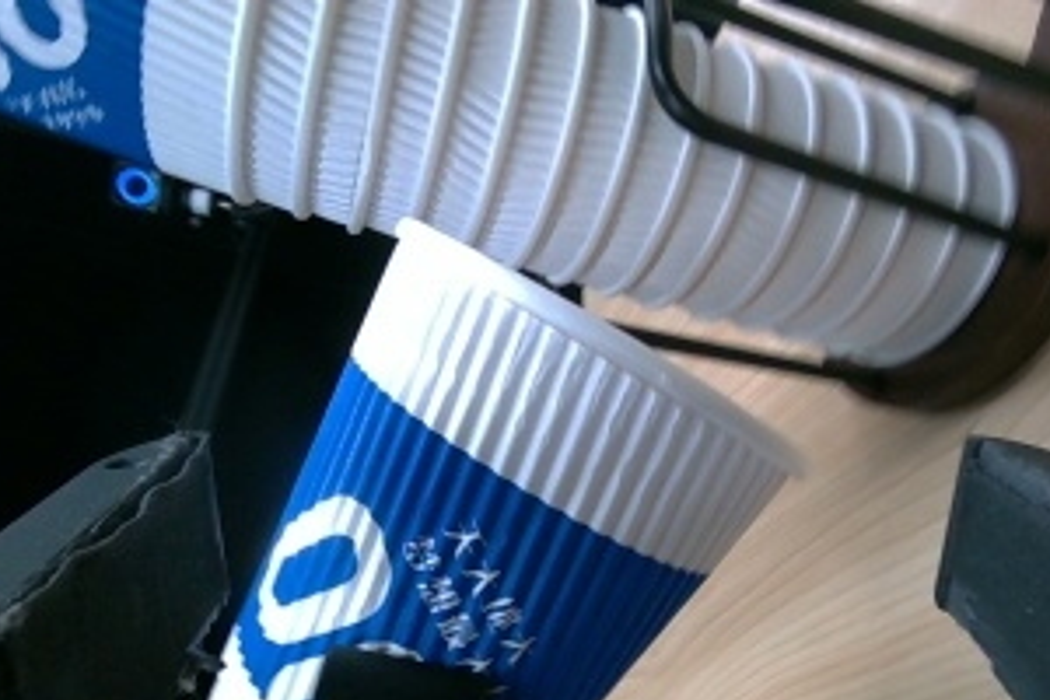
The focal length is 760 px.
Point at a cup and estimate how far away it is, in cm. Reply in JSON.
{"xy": [477, 561], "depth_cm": 9.0}
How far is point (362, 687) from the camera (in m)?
0.089
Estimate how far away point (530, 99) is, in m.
0.184
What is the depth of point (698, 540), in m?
0.095
